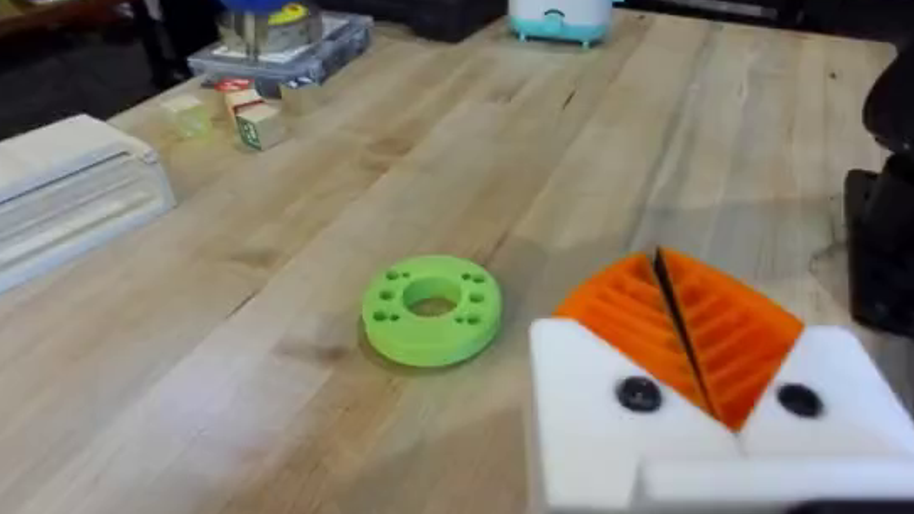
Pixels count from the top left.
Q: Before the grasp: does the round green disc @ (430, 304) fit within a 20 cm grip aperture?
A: Yes
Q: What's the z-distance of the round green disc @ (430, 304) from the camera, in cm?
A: 40.6 cm
